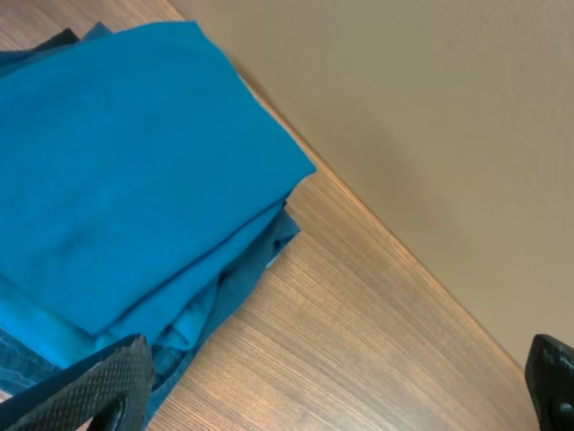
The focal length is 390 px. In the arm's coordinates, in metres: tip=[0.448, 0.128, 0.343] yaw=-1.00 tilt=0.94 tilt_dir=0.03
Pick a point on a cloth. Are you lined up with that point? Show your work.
Cloth: at (133, 168)
Going straight down, the gripper lands at: (130, 341)
Gap right in the picture ≈ -0.037 m
Gap up in the picture ≈ 0.109 m
Picture right, in the arm's axes = (cos(yaw), sin(yaw)) = (cos(-1.00), sin(-1.00)) = (0.540, -0.841)
Picture up, in the arm's axes = (-sin(yaw), cos(yaw)) = (0.841, 0.540)
Move = gap right × picture right + gap up × picture up = -0.037 × (0.540, -0.841) + 0.109 × (0.841, 0.540) = (0.072, 0.090) m
Target = tip + move = (0.448, 0.128) + (0.072, 0.090) = (0.520, 0.218) m
Length of the move = √(0.072² + 0.090²) = 0.115 m
Lined up (within 0.02 m)? 0.115 ≥ 0.02, so no
